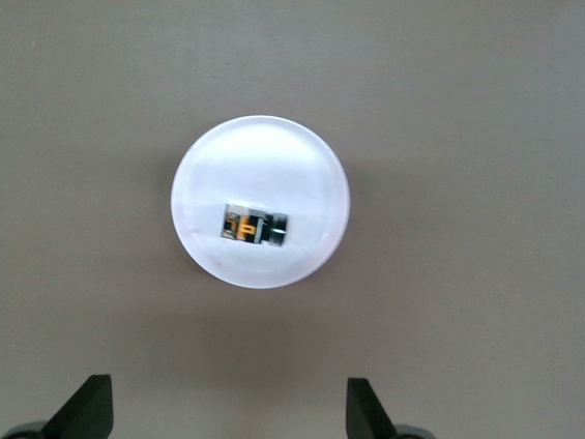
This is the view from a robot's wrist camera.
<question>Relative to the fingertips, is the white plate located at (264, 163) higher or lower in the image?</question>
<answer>higher</answer>
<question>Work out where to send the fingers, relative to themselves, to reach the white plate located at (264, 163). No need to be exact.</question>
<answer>right by 2 cm / up by 11 cm / forward by 27 cm</answer>
